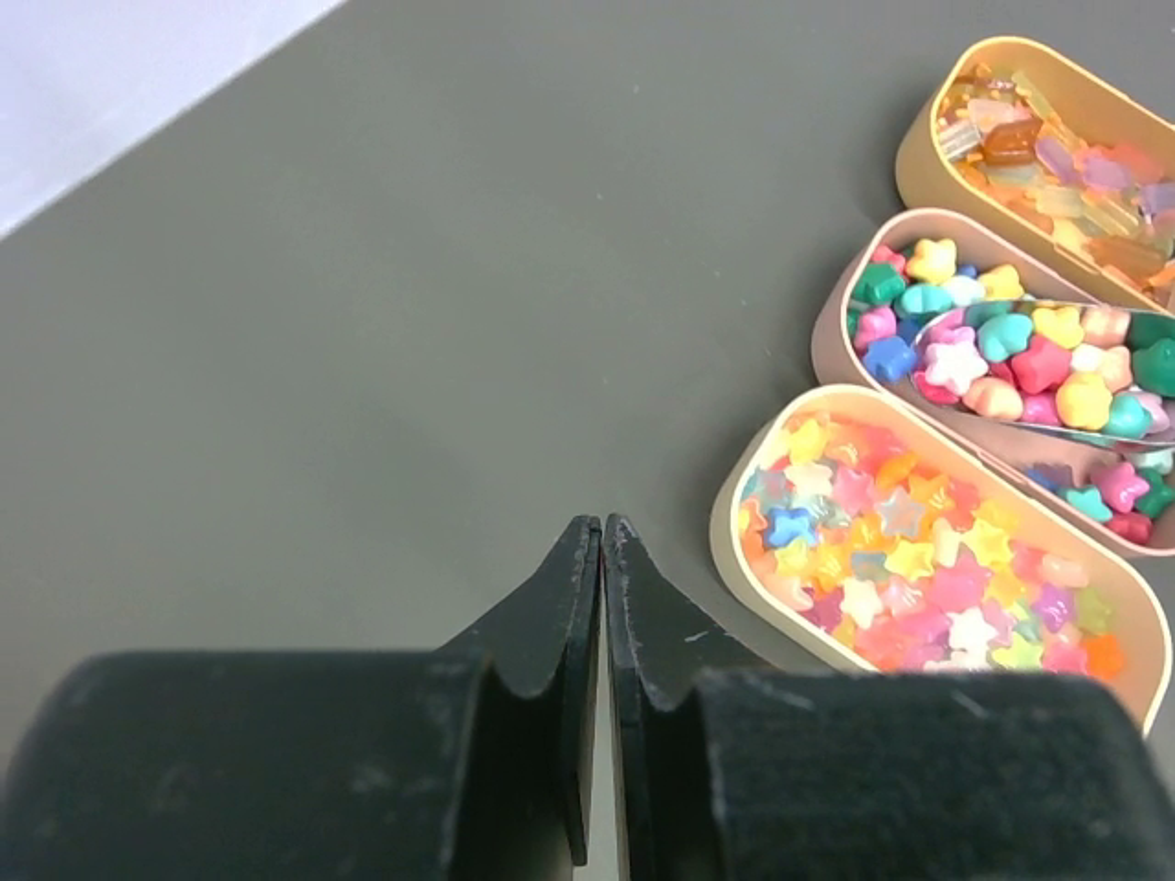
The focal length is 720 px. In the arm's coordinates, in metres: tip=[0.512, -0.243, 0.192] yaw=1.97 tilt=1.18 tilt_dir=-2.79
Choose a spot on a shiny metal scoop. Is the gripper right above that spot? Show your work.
Shiny metal scoop: at (968, 316)
Spot straight below the gripper: (566, 601)
Offset right in the image ≈ 0.178 m
Offset up in the image ≈ 0.123 m
Image right, in the arm's axes = (cos(yaw), sin(yaw)) = (cos(1.97), sin(1.97)) = (-0.389, 0.921)
Image up, in the arm's axes = (-sin(yaw), cos(yaw)) = (-0.921, -0.389)
Move = offset right × image right + offset up × image up = 0.178 × (-0.389, 0.921) + 0.123 × (-0.921, -0.389) = (-0.183, 0.116) m
Goal = tip + move = (0.512, -0.243) + (-0.183, 0.116) = (0.329, -0.127) m
Length of the move = √((-0.183)² + 0.116²) = 0.217 m
Lined up (within 0.02 m)? 0.217 ≥ 0.02, so no
